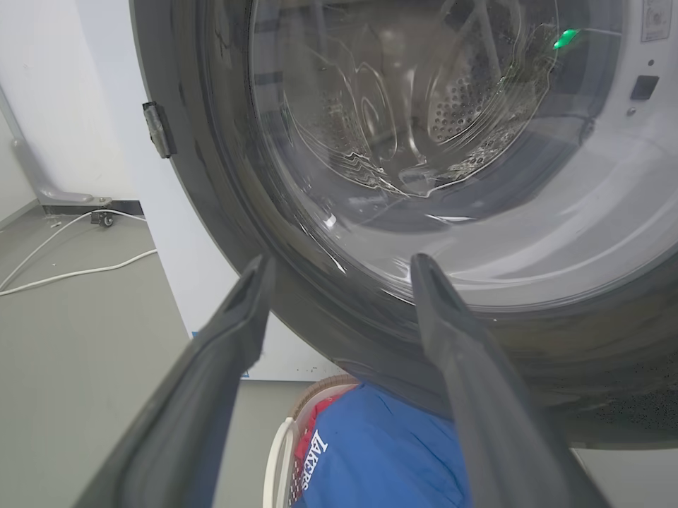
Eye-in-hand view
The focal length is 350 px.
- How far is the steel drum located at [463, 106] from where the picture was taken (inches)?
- 13.8 inches.
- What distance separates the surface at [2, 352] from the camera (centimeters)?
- 67.7 centimeters.
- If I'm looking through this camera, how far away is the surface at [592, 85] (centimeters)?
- 30.7 centimeters.
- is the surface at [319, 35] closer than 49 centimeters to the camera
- Yes.
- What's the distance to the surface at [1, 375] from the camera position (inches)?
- 24.8 inches.
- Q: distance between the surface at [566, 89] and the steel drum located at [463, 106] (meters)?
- 0.096 meters.
